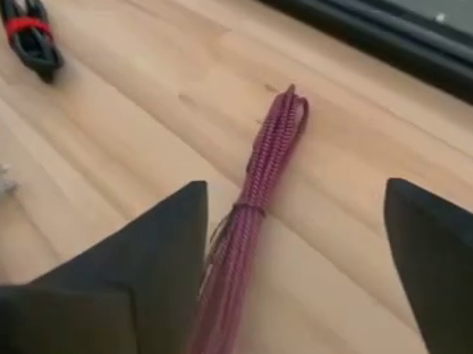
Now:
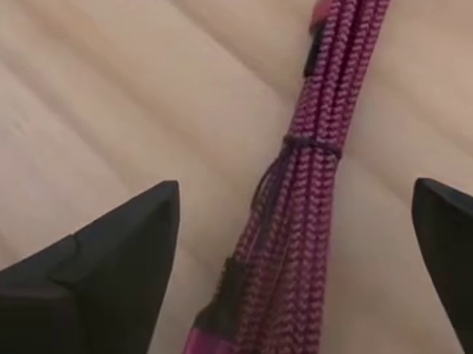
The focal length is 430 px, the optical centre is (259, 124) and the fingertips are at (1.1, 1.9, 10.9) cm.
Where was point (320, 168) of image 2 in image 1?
[250, 219]
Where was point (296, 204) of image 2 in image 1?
[236, 239]
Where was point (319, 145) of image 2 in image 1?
[250, 207]
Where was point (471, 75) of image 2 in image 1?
[355, 170]
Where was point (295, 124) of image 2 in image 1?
[240, 197]
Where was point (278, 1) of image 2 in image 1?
[239, 133]
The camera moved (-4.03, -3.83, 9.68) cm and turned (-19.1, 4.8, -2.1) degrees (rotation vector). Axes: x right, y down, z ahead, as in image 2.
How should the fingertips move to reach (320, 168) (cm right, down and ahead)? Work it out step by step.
Same point in image 1: (250, 219)
Lens distortion: small
Corrected for the turn = (250, 219) rotated by (19.1, -4.8, 2.1) degrees = (213, 73)
Shift in x = 213 - 320 = -107 px
Pixels from centre = 213 - 259 = -46 px
Depth = (focal length * move right - pixels from centre * move ahead) / shift = (430 * (-4.03) - (-46) * 9.68) / (-107) = (-1732.9 - (-445.28)) / (-107) = -1287.62 / (-107) = 12.0 cm
Right of the camera = (x - centre x) * depth / focal length = (320 - 259) * 12.0 / 430 = 1.7 cm
Down from the camera = (y - centre y) * depth / focal length = (168 - 124) * 12.0 / 430 = 1.2 cm
From the fingertips = (right, down, depth) - fingertips = (1.7, 1.2, 12.0) - (1.1, 1.9, 10.9) = (0.6, -0.7, 1.1) cm
Between the fingers? maybe
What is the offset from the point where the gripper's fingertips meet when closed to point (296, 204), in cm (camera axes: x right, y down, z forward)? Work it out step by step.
Same point in image 1: (236, 239)
Lens distortion: small
Corrected for the turn = (236, 239) rotated by (19.1, -4.8, 2.1) degrees = (199, 92)
Shift in y = 92 - 204 = -112 px
Pixels from centre = 92 - 124 = -32 px
Depth = (focal length * move down - pixels from centre * move ahead) / shift = (430 * (-3.83) - (-32) * 9.68) / (-112) = (-1646.9 - (-309.76)) / (-112) = -1337.14 / (-112) = 11.9 cm
Right of the camera = (x - centre x) * depth / focal length = (296 - 259) * 11.9 / 430 = 1.0 cm
Down from the camera = (y - centre y) * depth / focal length = (204 - 124) * 11.9 / 430 = 2.2 cm
From the fingertips = (right, down, depth) - fingertips = (1.0, 2.2, 11.9) - (1.1, 1.9, 10.9) = (-0.1, 0.3, 1.0) cm
Between the fingers? maybe
